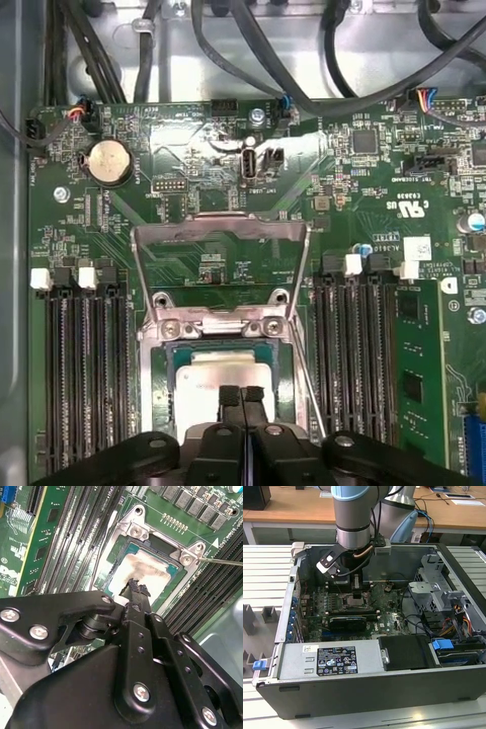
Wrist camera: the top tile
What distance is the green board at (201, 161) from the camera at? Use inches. ~7.6 inches
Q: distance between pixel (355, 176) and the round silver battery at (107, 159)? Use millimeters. ~117 millimeters
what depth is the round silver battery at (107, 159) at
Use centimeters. ~18.3 centimeters
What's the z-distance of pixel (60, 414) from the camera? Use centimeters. ~17.5 centimeters
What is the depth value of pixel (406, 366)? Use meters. ~0.176 meters
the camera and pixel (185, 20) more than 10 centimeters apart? yes
